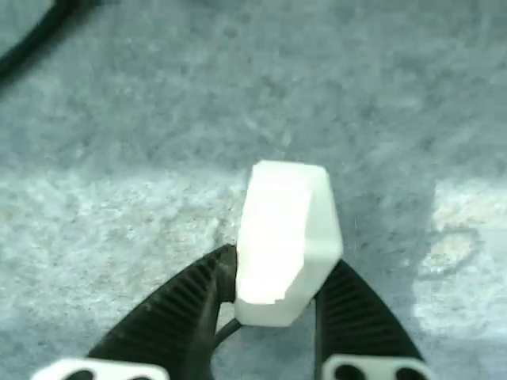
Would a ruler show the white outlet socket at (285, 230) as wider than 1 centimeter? yes
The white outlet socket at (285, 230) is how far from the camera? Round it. Roughly 11 centimeters from the viewpoint.
